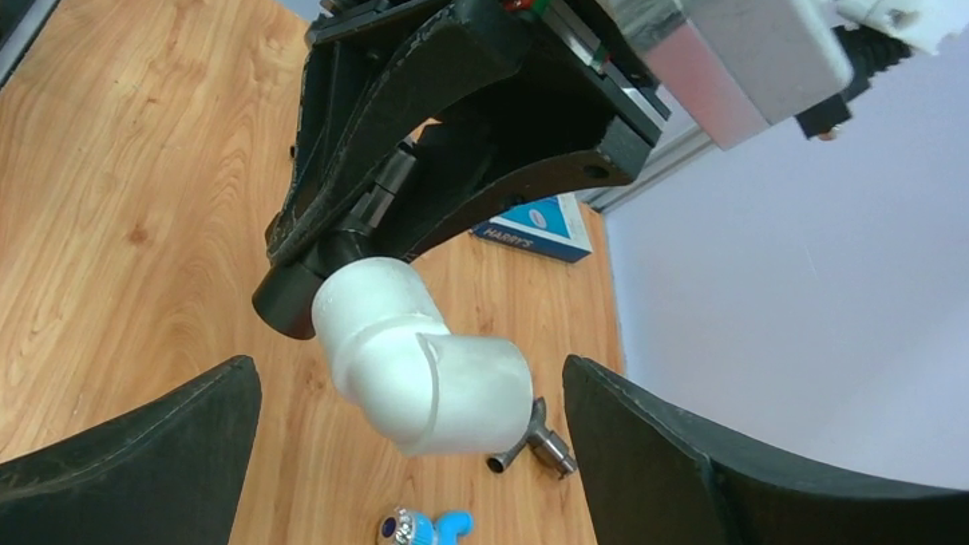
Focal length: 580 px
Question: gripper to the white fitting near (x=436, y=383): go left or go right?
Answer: right

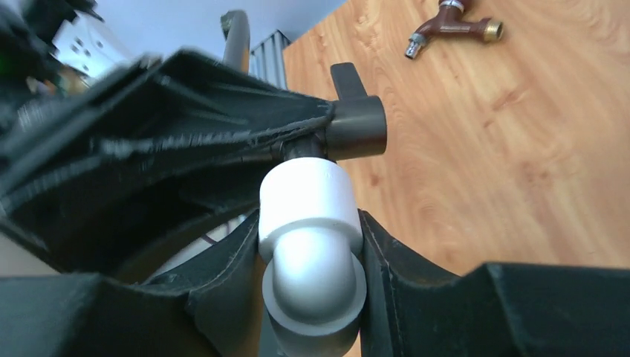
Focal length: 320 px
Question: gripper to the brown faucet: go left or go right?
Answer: right

